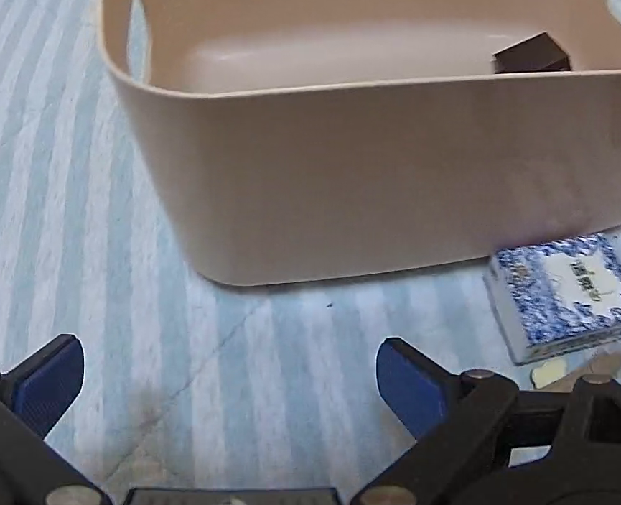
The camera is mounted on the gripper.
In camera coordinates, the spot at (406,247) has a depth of 21.0 centimetres.
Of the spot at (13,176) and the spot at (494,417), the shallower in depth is the spot at (494,417).
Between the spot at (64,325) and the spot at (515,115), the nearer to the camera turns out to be the spot at (515,115).
